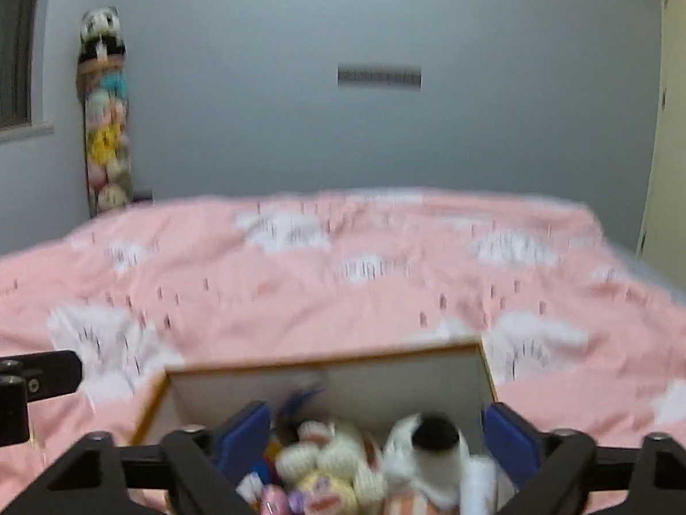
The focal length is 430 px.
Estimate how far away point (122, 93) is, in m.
1.84
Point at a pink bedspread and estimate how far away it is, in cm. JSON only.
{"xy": [586, 348], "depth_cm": 47.6}
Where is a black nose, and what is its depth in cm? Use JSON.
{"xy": [436, 433], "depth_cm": 30.4}
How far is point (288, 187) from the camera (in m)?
2.22
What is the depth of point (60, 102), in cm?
159.3
